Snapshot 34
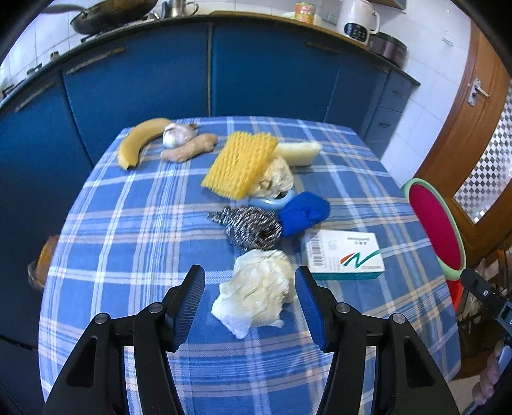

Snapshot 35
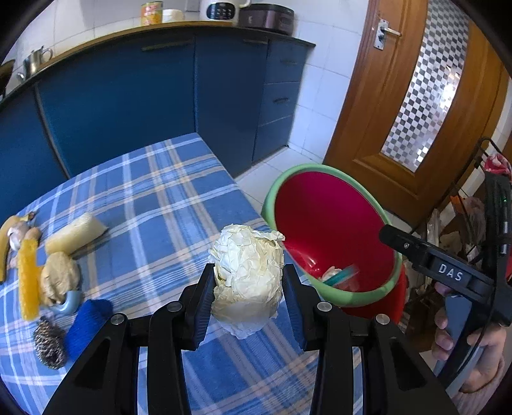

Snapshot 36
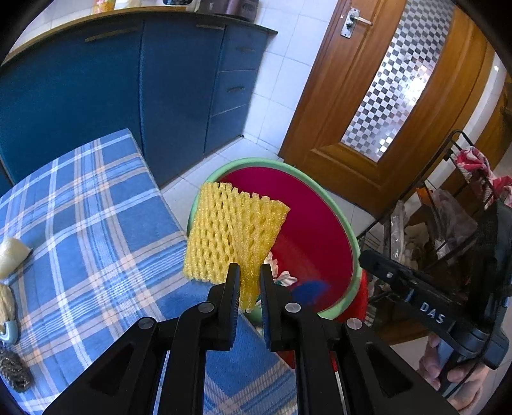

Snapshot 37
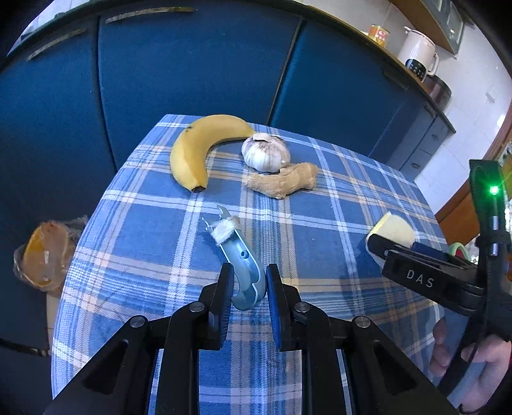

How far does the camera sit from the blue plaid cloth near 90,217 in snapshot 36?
16.5 cm
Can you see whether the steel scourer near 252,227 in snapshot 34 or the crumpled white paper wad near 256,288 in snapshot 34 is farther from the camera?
the steel scourer
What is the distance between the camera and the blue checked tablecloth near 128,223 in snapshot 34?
20.2 cm
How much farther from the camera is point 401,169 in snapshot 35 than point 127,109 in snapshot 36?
38.8 cm
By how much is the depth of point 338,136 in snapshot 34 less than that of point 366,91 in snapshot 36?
29.7 cm
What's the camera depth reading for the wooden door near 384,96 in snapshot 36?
64.9 cm
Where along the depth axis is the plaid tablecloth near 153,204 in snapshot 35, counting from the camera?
23.4 cm
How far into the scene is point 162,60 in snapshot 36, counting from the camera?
42.7 cm
